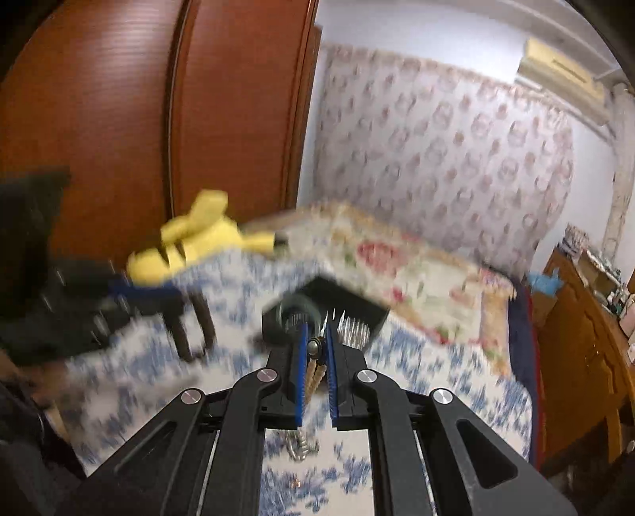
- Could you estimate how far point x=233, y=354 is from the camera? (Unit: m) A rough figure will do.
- 0.30 m
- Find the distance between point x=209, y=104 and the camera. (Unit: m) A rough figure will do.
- 0.72 m
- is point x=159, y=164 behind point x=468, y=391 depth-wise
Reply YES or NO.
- YES
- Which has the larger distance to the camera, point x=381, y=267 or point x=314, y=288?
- point x=381, y=267
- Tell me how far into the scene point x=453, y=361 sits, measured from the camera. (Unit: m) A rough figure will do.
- 0.33 m
